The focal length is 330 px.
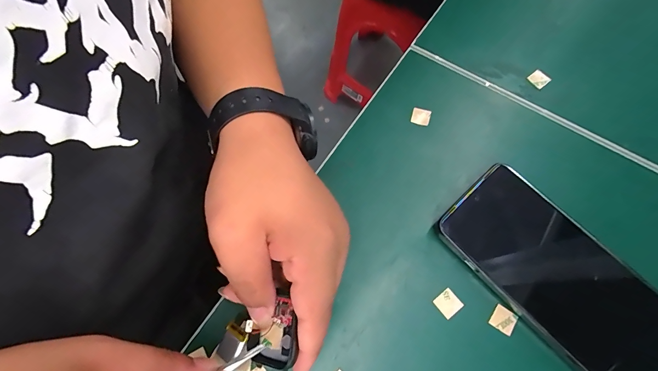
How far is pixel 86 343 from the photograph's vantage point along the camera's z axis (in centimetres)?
16.0

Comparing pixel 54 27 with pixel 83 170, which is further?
pixel 83 170

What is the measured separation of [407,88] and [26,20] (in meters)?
0.26

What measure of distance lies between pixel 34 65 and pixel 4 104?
0.79 inches

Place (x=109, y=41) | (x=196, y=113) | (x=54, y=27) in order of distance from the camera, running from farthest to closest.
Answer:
1. (x=196, y=113)
2. (x=109, y=41)
3. (x=54, y=27)

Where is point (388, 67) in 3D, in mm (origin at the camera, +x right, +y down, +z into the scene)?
(209, -413, 1171)

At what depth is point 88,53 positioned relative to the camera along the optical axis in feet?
0.52

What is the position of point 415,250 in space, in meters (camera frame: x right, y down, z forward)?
(0.065, 0.048, 0.248)

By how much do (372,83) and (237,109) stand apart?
1.10m

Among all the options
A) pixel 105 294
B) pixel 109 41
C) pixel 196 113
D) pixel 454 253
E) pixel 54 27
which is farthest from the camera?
pixel 196 113

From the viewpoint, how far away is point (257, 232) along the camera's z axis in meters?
0.17

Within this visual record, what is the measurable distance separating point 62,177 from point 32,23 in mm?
73

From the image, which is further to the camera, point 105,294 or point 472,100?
point 472,100

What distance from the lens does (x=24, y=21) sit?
135 mm

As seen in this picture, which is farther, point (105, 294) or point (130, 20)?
point (105, 294)

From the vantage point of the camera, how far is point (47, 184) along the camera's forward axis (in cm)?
17.0

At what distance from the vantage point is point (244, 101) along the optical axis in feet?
0.68

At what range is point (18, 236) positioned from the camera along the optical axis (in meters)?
0.17

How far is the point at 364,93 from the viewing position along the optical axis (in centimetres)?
96.9

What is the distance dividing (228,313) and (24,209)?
5.30 inches

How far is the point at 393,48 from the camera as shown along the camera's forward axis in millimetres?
1131

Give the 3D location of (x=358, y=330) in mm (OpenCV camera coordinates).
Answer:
(20, 99, 228)

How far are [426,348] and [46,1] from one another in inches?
10.82
